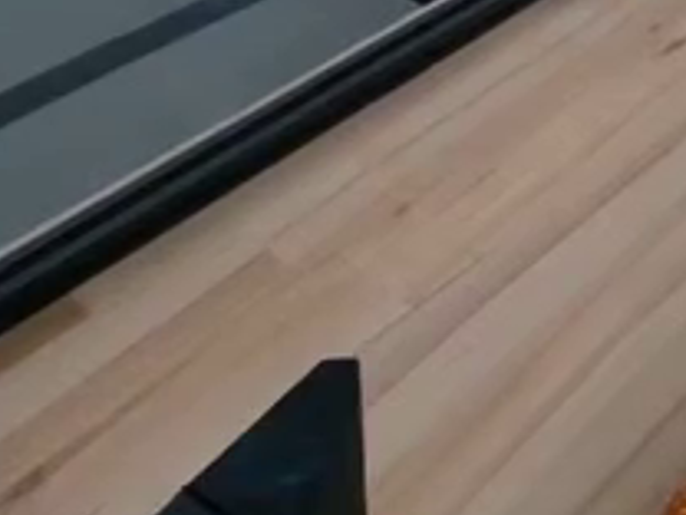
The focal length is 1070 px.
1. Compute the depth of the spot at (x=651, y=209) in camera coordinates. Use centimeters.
52.7 centimeters
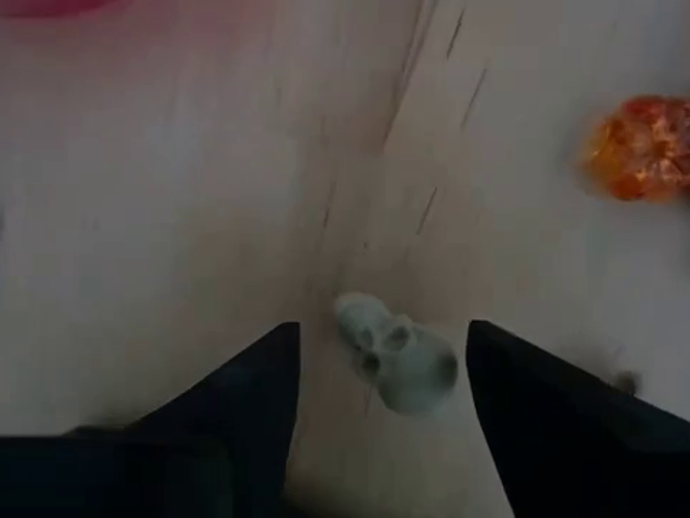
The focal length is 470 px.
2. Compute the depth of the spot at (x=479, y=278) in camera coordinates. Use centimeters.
11.7 centimeters
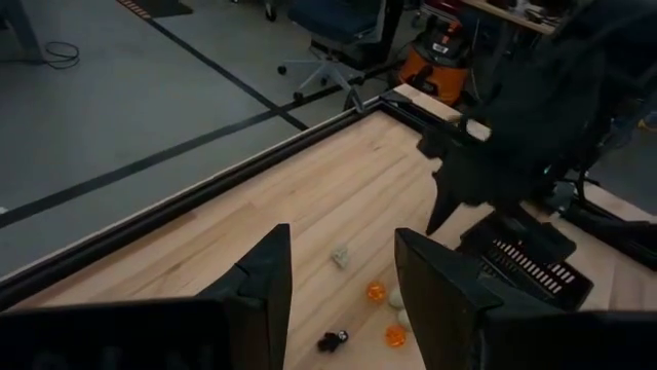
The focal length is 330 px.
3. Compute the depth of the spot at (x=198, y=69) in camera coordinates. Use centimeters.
247.8 centimeters
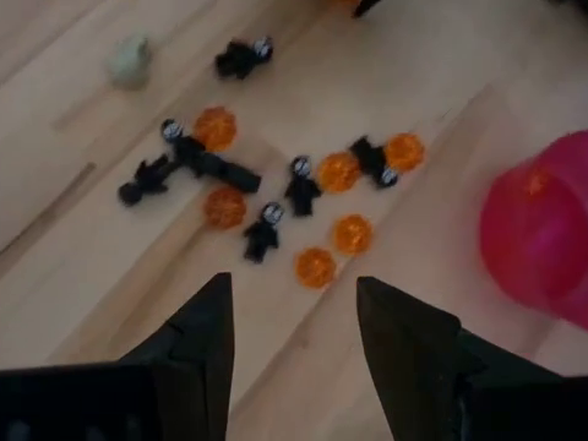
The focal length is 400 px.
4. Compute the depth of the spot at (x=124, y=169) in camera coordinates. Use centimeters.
21.3 centimeters
